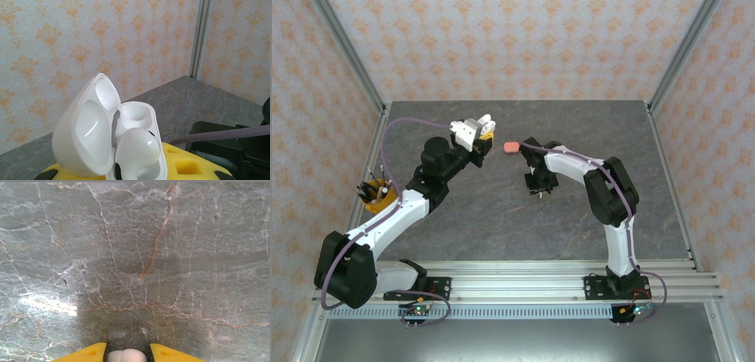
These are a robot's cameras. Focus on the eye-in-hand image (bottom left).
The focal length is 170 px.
the white earbud at (127, 361) left-right offset: 0.1 centimeters to the left.
